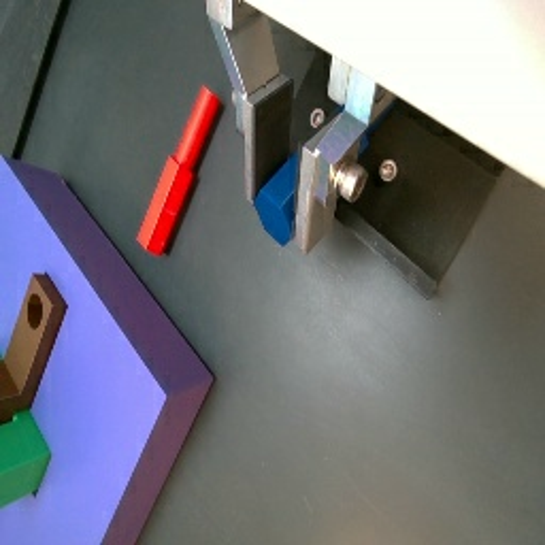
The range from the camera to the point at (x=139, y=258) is 28 centimeters.
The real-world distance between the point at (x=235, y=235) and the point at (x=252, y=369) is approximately 7 centimeters.
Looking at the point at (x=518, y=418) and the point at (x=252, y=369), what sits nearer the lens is the point at (x=518, y=418).
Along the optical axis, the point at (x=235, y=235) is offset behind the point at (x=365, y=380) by 4 centimeters.
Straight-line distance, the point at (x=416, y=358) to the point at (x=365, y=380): 3 centimeters.
